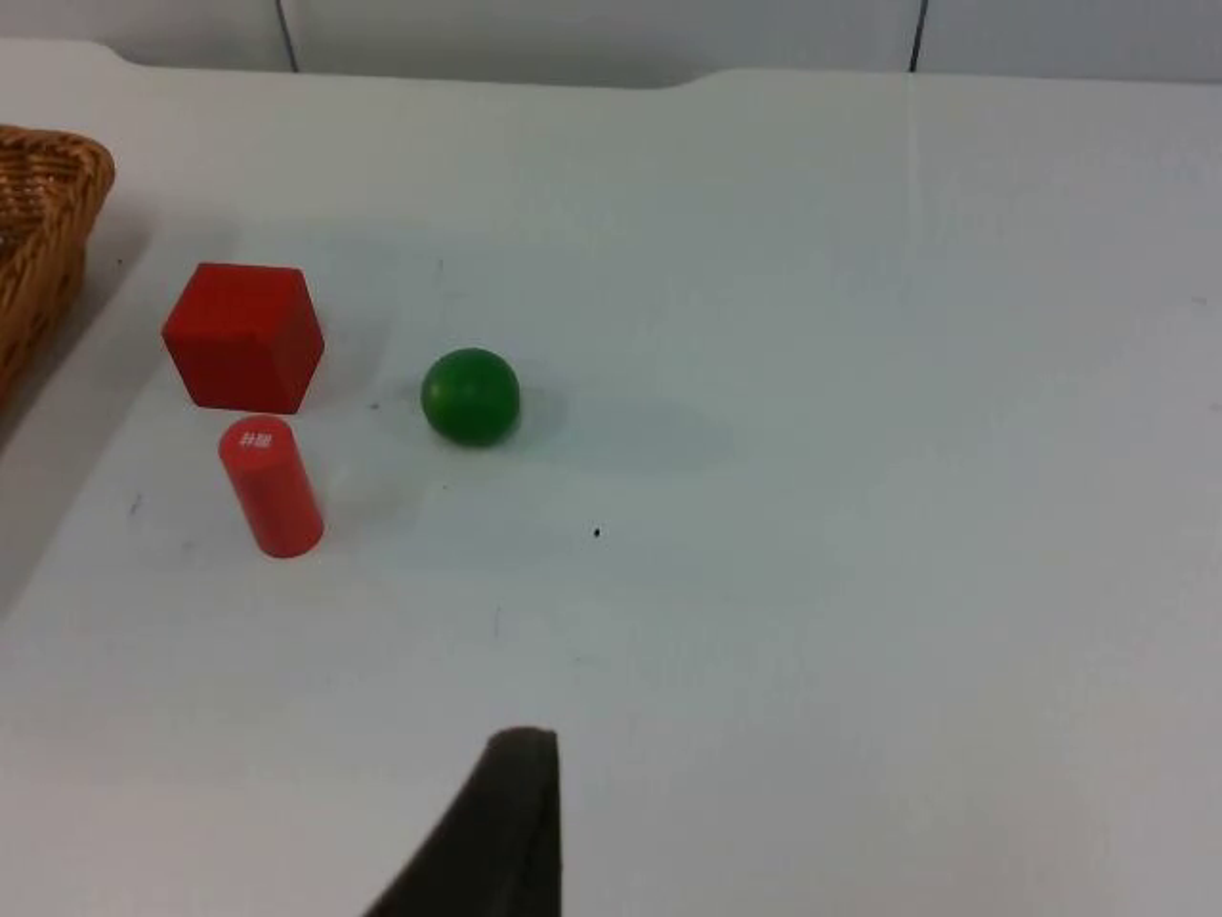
If a tape measure were stretched from the green ball to the red cube @ (243,335), which way would it unroll in the image, right or left? Format: JSON
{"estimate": "left"}
Taking x as the pixel column, increasing rightward, which object would argmin over x return: the red cube @ (243,335) or the green ball? Format: JSON
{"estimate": "the red cube"}
